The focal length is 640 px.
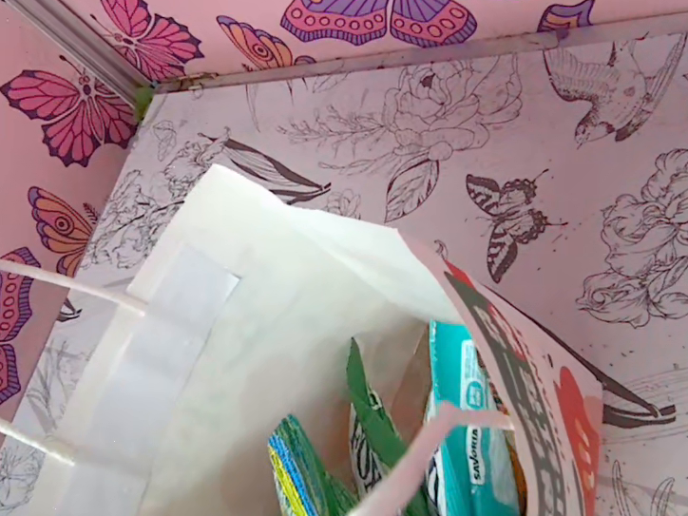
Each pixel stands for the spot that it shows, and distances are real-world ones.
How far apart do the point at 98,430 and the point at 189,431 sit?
0.153 feet

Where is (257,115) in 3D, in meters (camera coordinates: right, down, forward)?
(-0.100, -0.154, 0.723)

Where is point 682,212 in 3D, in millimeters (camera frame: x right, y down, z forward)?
(233, -31, 445)

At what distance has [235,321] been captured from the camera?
1.070 feet

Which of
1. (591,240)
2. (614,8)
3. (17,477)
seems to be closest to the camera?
(591,240)

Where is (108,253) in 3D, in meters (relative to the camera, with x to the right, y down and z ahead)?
(-0.279, -0.008, 0.760)

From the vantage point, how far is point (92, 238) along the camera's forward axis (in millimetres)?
788

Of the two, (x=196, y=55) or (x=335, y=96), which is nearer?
(x=335, y=96)

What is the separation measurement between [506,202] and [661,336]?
0.151 meters

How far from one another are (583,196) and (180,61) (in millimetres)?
559

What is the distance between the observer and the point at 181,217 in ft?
0.948

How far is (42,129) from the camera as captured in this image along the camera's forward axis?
804mm

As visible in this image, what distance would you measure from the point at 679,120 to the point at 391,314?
0.874ft

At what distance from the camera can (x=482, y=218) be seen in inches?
20.64

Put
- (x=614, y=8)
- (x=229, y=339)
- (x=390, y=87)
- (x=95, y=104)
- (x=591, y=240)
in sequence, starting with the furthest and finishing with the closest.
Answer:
(x=95, y=104), (x=390, y=87), (x=614, y=8), (x=591, y=240), (x=229, y=339)

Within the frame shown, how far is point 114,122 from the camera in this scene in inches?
35.04

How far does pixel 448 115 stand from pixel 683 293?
24.7cm

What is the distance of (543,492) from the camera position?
230mm

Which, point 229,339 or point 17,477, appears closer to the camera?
point 229,339

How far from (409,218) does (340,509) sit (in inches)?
10.99

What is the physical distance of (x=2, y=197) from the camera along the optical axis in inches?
30.25

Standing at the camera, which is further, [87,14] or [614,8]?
[87,14]

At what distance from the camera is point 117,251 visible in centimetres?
75.4
